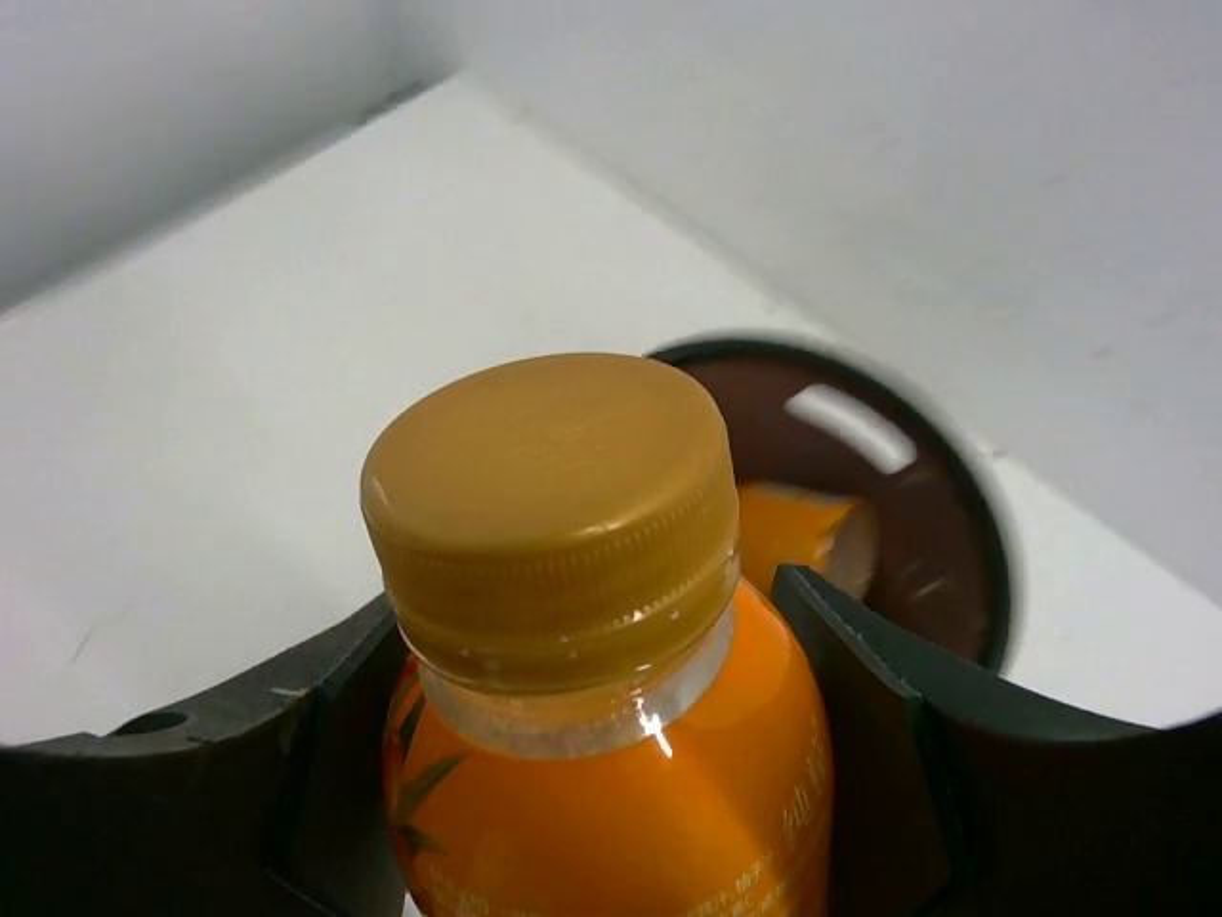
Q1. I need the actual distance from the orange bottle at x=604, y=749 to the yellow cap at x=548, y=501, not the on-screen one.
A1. 0.028 meters

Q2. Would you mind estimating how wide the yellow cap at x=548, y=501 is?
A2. 0.040 meters

